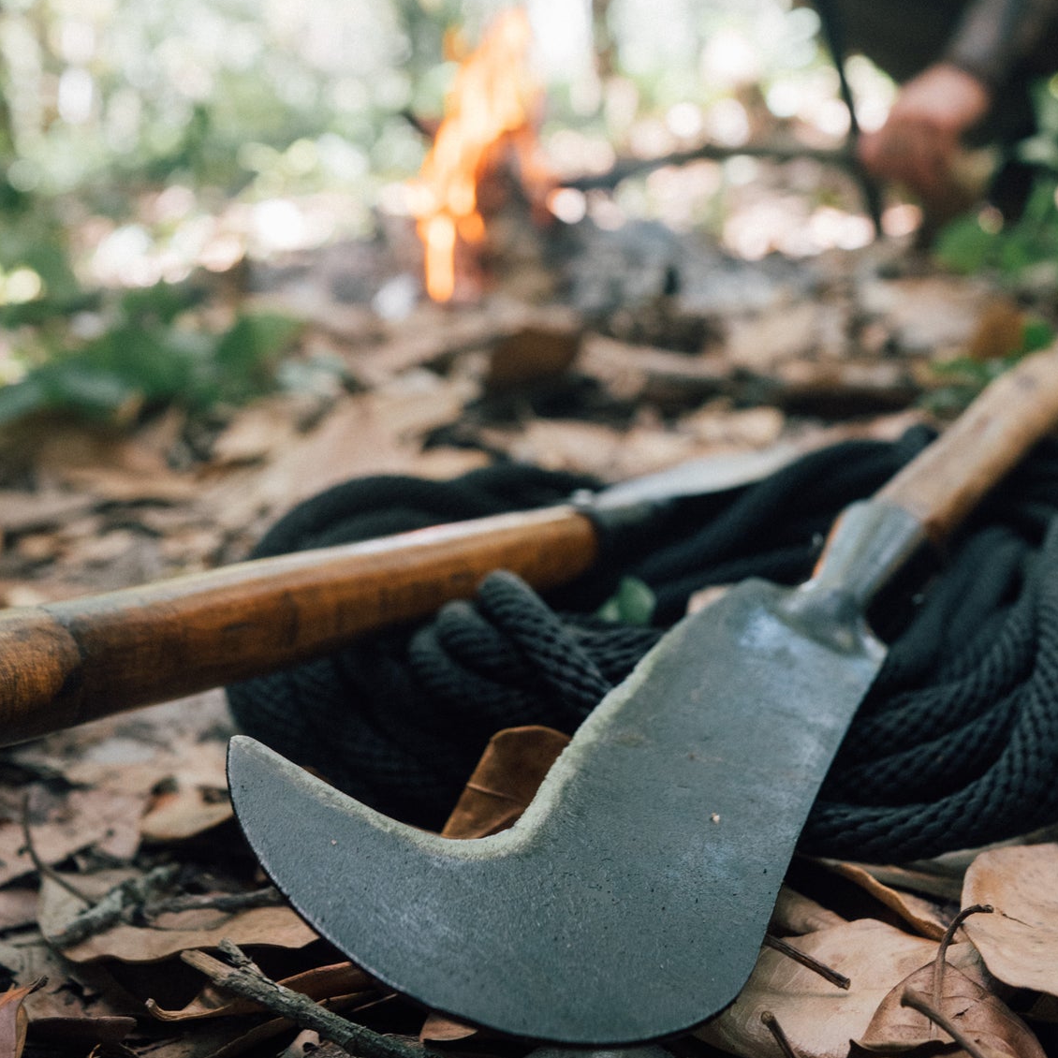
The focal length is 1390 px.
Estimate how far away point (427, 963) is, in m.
0.333
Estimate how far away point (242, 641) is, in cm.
43.5
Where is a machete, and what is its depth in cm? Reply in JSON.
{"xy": [215, 622], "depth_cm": 42.8}
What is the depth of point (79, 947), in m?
0.431
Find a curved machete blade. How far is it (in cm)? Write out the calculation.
Position in the image: (595, 840)
Endpoints: (345, 951), (884, 652)
Apparent size = sqrt((884 - 345)^2 + (951 - 652)^2) = 616 px
True size ≈ 16.3 cm
Depth = focal length * true size / apparent size = 1390 * 16.3 / 616 = 36.8 cm
